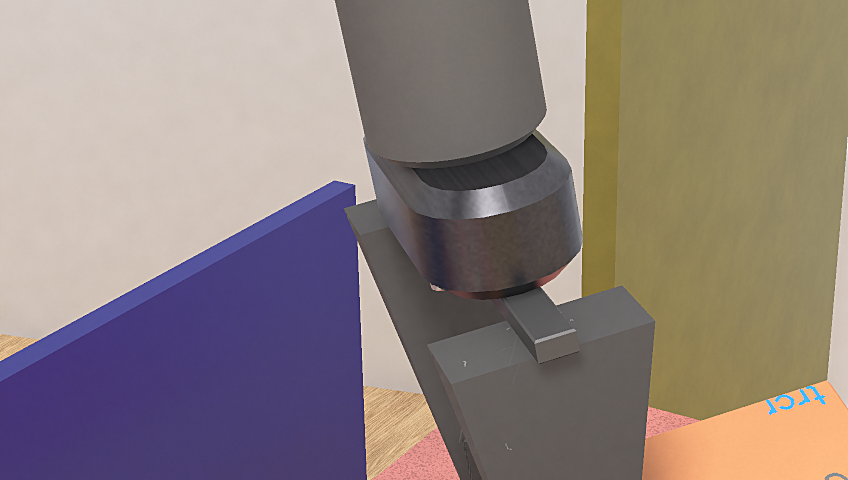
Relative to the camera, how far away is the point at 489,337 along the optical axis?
0.370m

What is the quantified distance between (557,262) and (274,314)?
2.843 ft

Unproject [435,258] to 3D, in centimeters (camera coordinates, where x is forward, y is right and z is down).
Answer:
(36.9, 0.3, 0.4)

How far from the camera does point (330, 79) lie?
2.762m

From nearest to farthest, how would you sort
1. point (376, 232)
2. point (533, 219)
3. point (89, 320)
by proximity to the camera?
point (533, 219)
point (376, 232)
point (89, 320)

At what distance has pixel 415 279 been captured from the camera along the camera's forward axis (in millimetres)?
442

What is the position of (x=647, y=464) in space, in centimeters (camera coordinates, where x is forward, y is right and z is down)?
(43.8, 6.0, 6.0)

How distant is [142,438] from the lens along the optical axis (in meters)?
1.116

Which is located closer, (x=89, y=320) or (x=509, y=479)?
(x=509, y=479)

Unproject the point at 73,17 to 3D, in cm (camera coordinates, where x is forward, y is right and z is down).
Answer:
(287.9, -61.6, -39.1)

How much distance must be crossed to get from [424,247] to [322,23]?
7.842 feet

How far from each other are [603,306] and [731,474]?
8.6 cm

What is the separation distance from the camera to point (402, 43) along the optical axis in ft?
1.182

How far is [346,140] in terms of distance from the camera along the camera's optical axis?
279.6 centimetres

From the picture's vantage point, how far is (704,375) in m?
1.750

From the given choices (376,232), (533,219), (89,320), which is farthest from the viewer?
(89,320)

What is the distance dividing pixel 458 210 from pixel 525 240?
16 millimetres

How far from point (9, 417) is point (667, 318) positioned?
797 mm

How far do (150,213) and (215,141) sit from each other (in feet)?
0.683

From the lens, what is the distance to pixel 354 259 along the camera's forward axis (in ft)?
4.273

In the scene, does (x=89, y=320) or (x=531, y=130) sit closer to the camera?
(x=531, y=130)

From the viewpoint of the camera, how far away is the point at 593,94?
144.0 centimetres

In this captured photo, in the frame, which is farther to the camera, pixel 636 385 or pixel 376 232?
pixel 376 232
